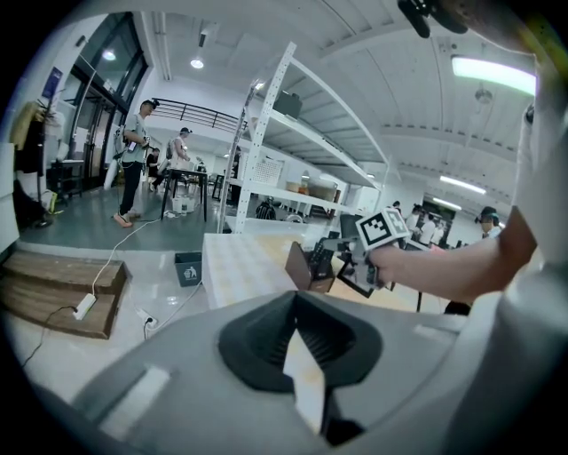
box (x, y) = <300, 266>
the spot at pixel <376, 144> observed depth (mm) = 1276
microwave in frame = No
